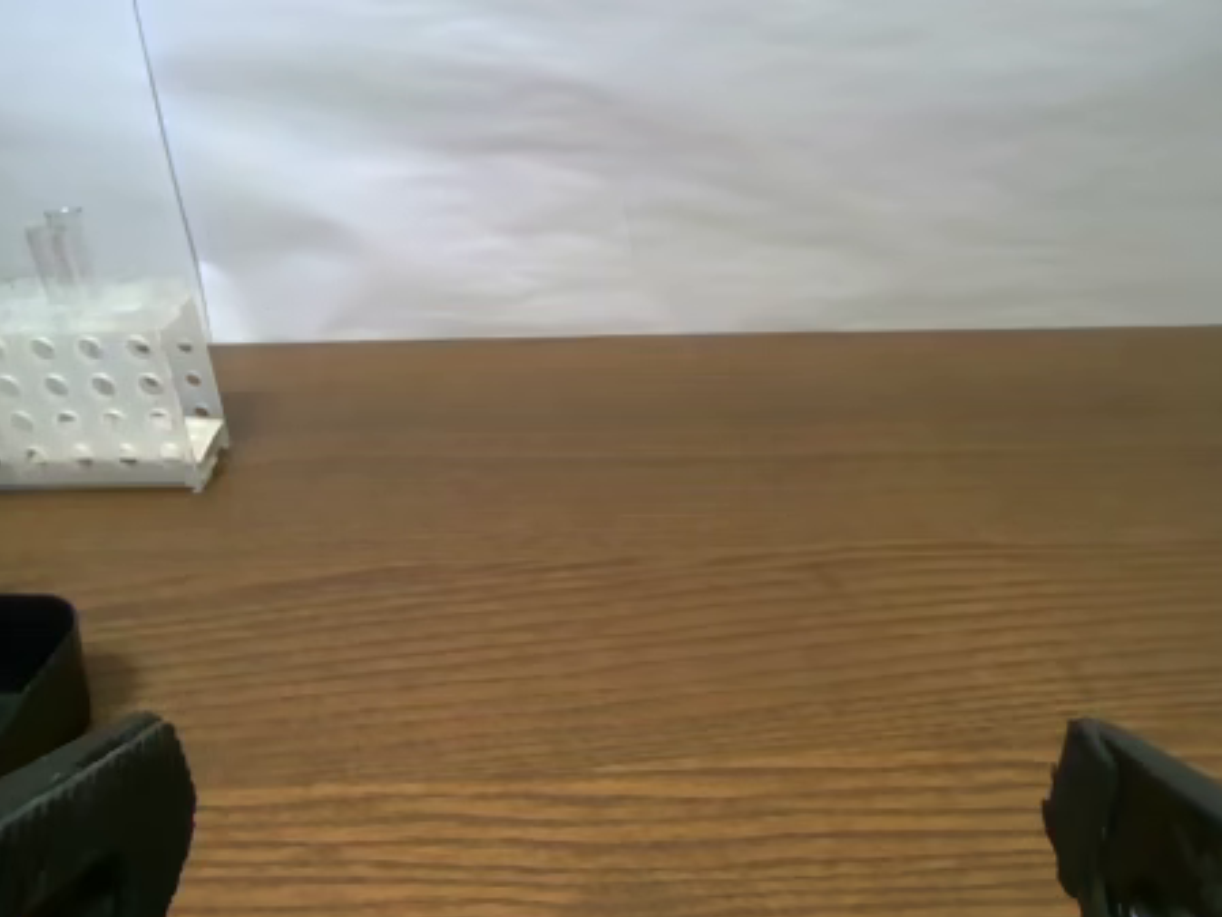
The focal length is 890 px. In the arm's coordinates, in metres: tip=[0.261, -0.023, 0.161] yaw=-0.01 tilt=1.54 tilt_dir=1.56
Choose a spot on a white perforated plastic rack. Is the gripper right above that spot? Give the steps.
White perforated plastic rack: at (12, 382)
Where the gripper would land: below the picture
Offset right in the picture ≈ -0.295 m
Offset up in the picture ≈ 0.319 m
Picture right, in the arm's axes = (cos(yaw), sin(yaw)) = (cos(-0.01), sin(-0.01)) = (1.000, -0.010)
Picture up, in the arm's axes = (-sin(yaw), cos(yaw)) = (0.010, 1.000)
Move = offset right × picture right + offset up × picture up = -0.295 × (1.000, -0.010) + 0.319 × (0.010, 1.000) = (-0.292, 0.322) m
Target = tip + move = (0.261, -0.023) + (-0.292, 0.322) = (-0.031, 0.299) m
Length of the move = √((-0.292)² + 0.322²) = 0.435 m
Lined up (within 0.02 m)? 0.435 ≥ 0.02, so no
